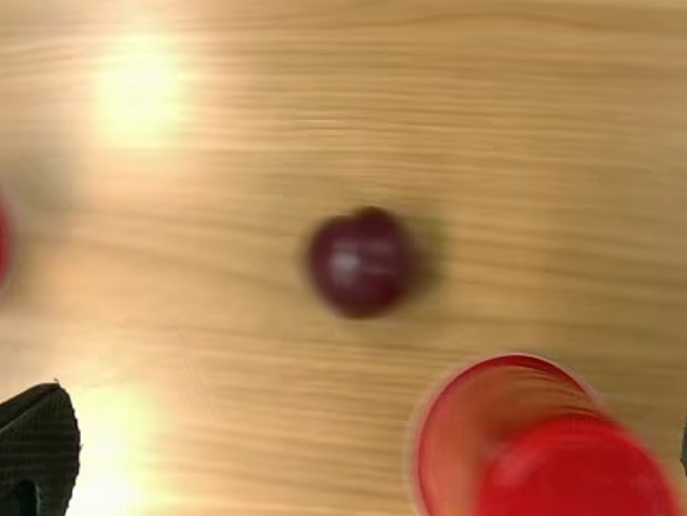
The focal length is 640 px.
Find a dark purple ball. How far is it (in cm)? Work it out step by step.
Pixel: (360, 253)
Edges: (313, 279), (412, 248)
Size in the image = √((412 − 313)² + (279 − 248)²) = 104 px
Real size ≈ 4.5 cm
Distance = focal length × real size ÷ size in the image = 640 × 4.5 ÷ 104 = 27.7 cm
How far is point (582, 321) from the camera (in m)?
0.308
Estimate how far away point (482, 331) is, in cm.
30.9
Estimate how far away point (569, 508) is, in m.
0.180
